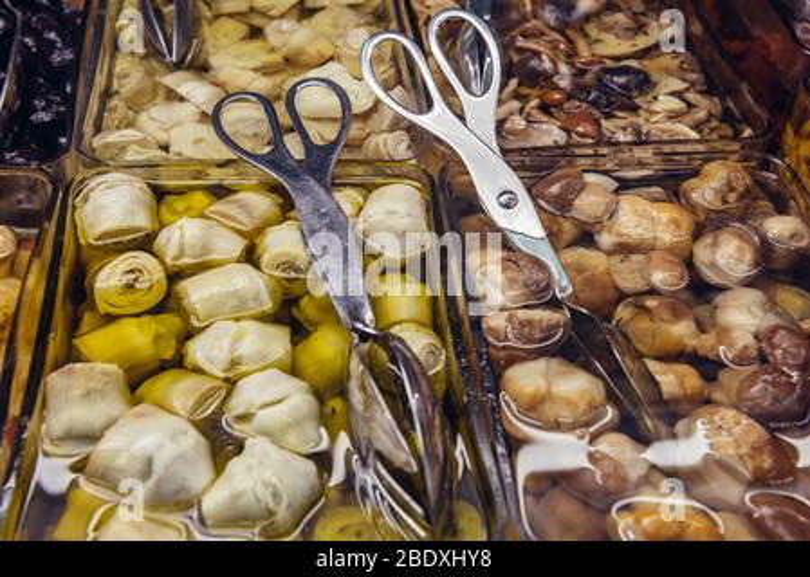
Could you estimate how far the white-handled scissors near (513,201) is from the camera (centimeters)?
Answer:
68.6 cm
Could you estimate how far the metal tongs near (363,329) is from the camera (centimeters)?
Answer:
62.4 cm
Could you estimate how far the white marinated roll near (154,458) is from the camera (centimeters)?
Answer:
59.1 cm
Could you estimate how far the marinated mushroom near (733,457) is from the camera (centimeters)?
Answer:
60.9 cm
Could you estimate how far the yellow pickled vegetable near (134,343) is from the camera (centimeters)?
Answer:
64.6 cm
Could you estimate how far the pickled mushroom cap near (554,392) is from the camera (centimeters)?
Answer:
63.5 cm
